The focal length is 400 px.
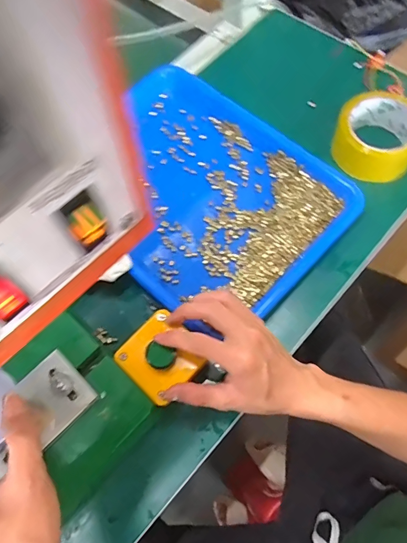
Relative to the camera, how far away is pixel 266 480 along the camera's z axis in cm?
82.3

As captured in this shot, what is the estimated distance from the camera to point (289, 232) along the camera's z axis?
473 millimetres

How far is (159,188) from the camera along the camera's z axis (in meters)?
0.506

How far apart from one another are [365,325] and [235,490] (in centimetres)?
54.8

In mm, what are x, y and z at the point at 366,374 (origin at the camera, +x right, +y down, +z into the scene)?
(247, 156, 606)

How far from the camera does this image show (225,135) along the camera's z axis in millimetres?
537

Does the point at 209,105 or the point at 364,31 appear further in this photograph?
the point at 364,31

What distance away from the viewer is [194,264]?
0.468m

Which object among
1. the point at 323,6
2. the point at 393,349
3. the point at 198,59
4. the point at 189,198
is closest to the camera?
the point at 189,198

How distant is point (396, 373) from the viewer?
106.8 cm

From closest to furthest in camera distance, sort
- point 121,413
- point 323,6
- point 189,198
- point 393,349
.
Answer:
point 121,413
point 189,198
point 323,6
point 393,349

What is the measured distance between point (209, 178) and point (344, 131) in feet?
0.552

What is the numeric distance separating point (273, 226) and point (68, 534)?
378 millimetres

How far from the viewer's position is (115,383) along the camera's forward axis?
1.211 feet

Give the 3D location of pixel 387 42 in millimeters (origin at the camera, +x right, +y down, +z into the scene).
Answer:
(329, -410, 722)

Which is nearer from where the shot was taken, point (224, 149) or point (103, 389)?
point (103, 389)

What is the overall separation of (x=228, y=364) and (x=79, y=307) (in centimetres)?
20.7

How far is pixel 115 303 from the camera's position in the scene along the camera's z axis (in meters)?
0.478

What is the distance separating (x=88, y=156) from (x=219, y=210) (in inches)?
15.08

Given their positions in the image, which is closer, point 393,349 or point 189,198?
point 189,198

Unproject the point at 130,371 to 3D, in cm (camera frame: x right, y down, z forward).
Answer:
(-6.9, 9.4, 37.8)

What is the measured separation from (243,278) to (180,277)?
72 millimetres

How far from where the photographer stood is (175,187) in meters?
0.507
